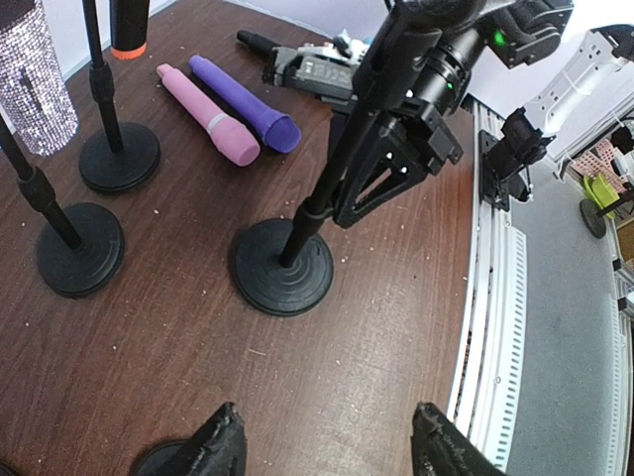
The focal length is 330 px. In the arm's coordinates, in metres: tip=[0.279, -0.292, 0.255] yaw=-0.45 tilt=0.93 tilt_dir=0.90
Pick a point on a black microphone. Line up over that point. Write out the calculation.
Black microphone: pixel (129, 14)
Going straight down, the gripper lands at: (259, 407)
Gap right in the picture: about -0.156 m
Gap up in the picture: about 0.249 m
Picture right, in the arm's axes = (cos(yaw), sin(yaw)) = (cos(-0.45), sin(-0.45)) = (0.900, -0.435)
Picture up, in the arm's axes = (-sin(yaw), cos(yaw)) = (0.435, 0.900)
Move = gap right * picture right + gap up * picture up = -0.156 * (0.900, -0.435) + 0.249 * (0.435, 0.900) = (-0.032, 0.292) m
Goal = tip + move = (0.279, -0.292) + (-0.032, 0.292) = (0.247, 0.000) m
Length of the move = sqrt((-0.032)^2 + 0.292^2) = 0.294 m
Already lined up (within 0.02 m)? 0.294 >= 0.02, so no
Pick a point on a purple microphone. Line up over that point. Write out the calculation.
Purple microphone: pixel (275, 128)
Going straight down, the gripper lands at: (259, 407)
Gap right in the picture: about -0.013 m (as if seen from straight overhead; perspective puts the point's pixel right of the landing spot)
Gap up in the picture: about 0.324 m
Picture right, in the arm's axes = (cos(yaw), sin(yaw)) = (cos(-0.45), sin(-0.45)) = (0.900, -0.435)
Picture up, in the arm's axes = (-sin(yaw), cos(yaw)) = (0.435, 0.900)
Move = gap right * picture right + gap up * picture up = -0.013 * (0.900, -0.435) + 0.324 * (0.435, 0.900) = (0.129, 0.297) m
Goal = tip + move = (0.279, -0.292) + (0.129, 0.297) = (0.408, 0.005) m
Length of the move = sqrt(0.129^2 + 0.297^2) = 0.324 m
Already lined up (within 0.02 m)? 0.324 >= 0.02, so no
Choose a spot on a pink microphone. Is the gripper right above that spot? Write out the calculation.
Pink microphone: pixel (232, 138)
Going straight down, the gripper lands at: (259, 407)
Gap right in the picture: about -0.065 m
Gap up in the picture: about 0.295 m
Picture right, in the arm's axes = (cos(yaw), sin(yaw)) = (cos(-0.45), sin(-0.45)) = (0.900, -0.435)
Picture up, in the arm's axes = (-sin(yaw), cos(yaw)) = (0.435, 0.900)
Move = gap right * picture right + gap up * picture up = -0.065 * (0.900, -0.435) + 0.295 * (0.435, 0.900) = (0.070, 0.294) m
Goal = tip + move = (0.279, -0.292) + (0.070, 0.294) = (0.349, 0.002) m
Length of the move = sqrt(0.070^2 + 0.294^2) = 0.302 m
Lined up (within 0.02 m)? 0.302 >= 0.02, so no
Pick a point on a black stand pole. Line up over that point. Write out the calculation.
Black stand pole: pixel (120, 158)
Going straight down, the gripper lands at: (259, 407)
Gap right in the picture: about -0.200 m
Gap up in the picture: about 0.254 m
Picture right, in the arm's axes = (cos(yaw), sin(yaw)) = (cos(-0.45), sin(-0.45)) = (0.900, -0.435)
Picture up, in the arm's axes = (-sin(yaw), cos(yaw)) = (0.435, 0.900)
Move = gap right * picture right + gap up * picture up = -0.200 * (0.900, -0.435) + 0.254 * (0.435, 0.900) = (-0.070, 0.316) m
Goal = tip + move = (0.279, -0.292) + (-0.070, 0.316) = (0.209, 0.024) m
Length of the move = sqrt((-0.070)^2 + 0.316^2) = 0.324 m
Already lined up (within 0.02 m)? 0.324 >= 0.02, so no
